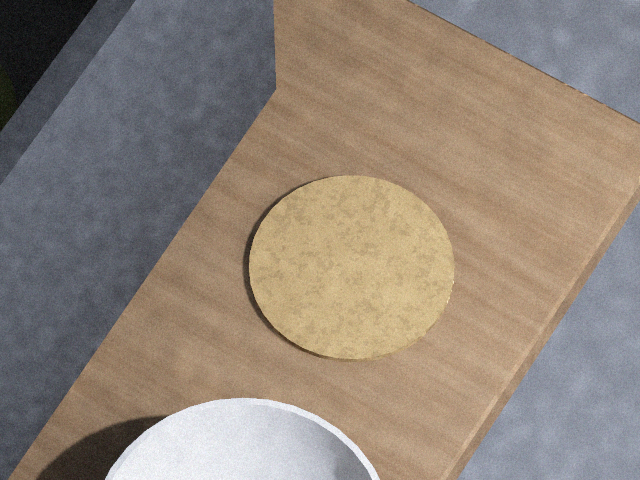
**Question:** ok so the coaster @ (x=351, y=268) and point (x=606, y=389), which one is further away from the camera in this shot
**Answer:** point (x=606, y=389)

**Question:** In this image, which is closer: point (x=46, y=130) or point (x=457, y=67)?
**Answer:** point (x=46, y=130)

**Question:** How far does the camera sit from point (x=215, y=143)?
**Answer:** about 119.5 centimetres

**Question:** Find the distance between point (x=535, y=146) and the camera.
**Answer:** about 122.9 centimetres

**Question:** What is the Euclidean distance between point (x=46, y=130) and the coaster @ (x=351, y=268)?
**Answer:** about 24.8 centimetres

